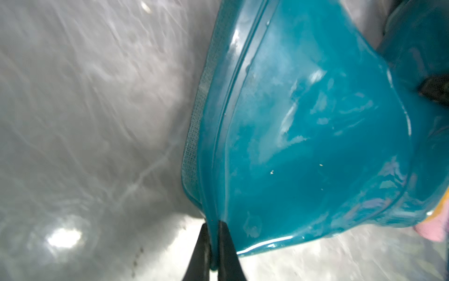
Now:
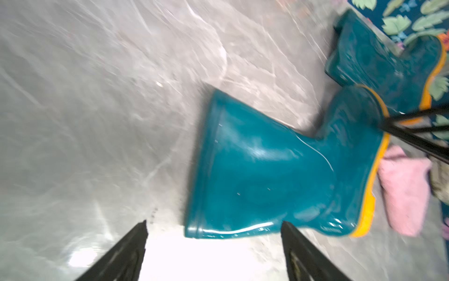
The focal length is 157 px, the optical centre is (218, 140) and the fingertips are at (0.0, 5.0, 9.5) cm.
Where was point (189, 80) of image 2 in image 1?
[203, 7]
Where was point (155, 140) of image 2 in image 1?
[138, 123]
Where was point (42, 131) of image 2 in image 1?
out of view
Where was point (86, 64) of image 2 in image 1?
out of view
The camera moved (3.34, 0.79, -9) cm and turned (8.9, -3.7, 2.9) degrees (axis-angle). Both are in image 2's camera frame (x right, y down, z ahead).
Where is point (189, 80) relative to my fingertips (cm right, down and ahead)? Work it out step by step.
Same point in image 1: (203, 7)
Lens distortion: small
Without the rotation = (203, 7) rotated by (-8.9, 3.7, -2.9) degrees = (209, 45)
Shift in y = 45 − 80 = -35 px
Pixels from centre = 45 − 140 = -95 px
Depth = (focal length × move down − pixels from centre × move ahead) ÷ shift = (157 × 0.79 − (-95) × (-9)) ÷ (-35) = (124.03 − 855) ÷ (-35) = -730.97 ÷ (-35) = 20.9 cm
Right of the camera ≈ -3.9 cm
Down from the camera ≈ -7.6 cm
Offset = (right, down, depth) − fingertips = (-3.9, -7.6, 20.9) − (0.0, 5.0, 9.5) = (-3.9, -12.6, 11.4) cm
Would closing now pinch that exact spot? no
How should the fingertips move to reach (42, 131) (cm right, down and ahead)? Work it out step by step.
Same point in image 1: out of view, so can't triangulate
Estimated depth ≈ 15.3 cm
Right of the camera ≈ -17.3 cm
Down from the camera ≈ -0.9 cm
Offset = (right, down, depth) − fingertips = (-17.3, -0.9, 15.3) − (0.0, 5.0, 9.5) = (-17.3, -5.9, 5.8) cm
Would closing now pinch that exact spot? no
